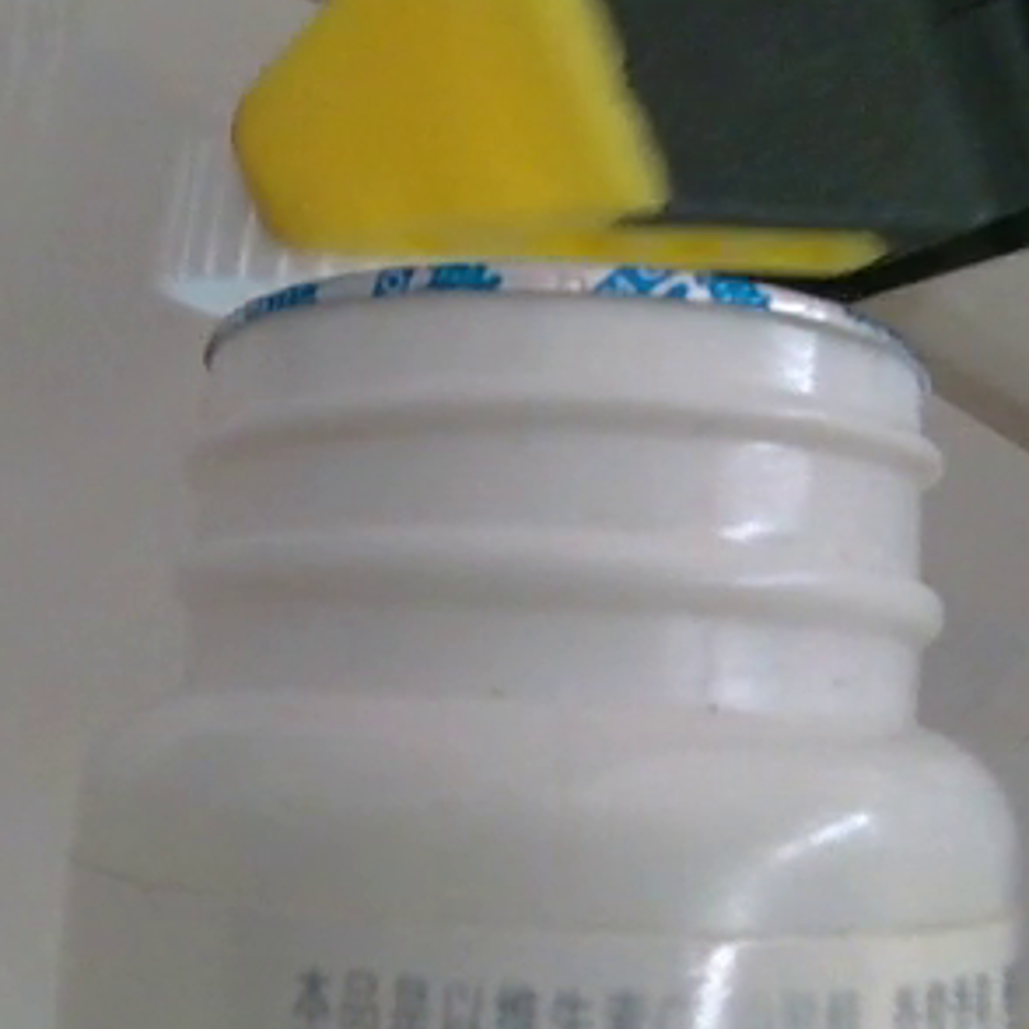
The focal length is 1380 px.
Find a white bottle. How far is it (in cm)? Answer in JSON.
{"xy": [533, 1027], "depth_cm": 4.9}
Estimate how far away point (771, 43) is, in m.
0.125
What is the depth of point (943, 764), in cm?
6.0
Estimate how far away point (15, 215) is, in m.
0.463
